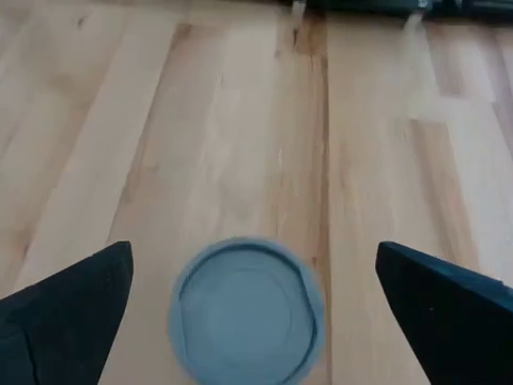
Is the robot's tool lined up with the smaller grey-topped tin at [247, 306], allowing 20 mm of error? Nope
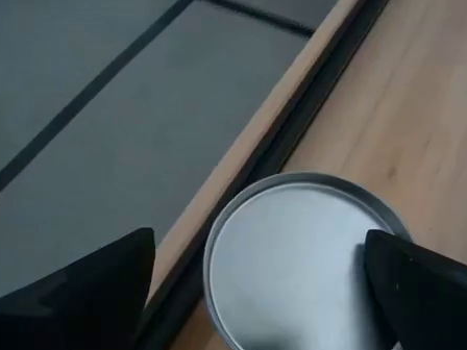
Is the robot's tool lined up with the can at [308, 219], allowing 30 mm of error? Yep
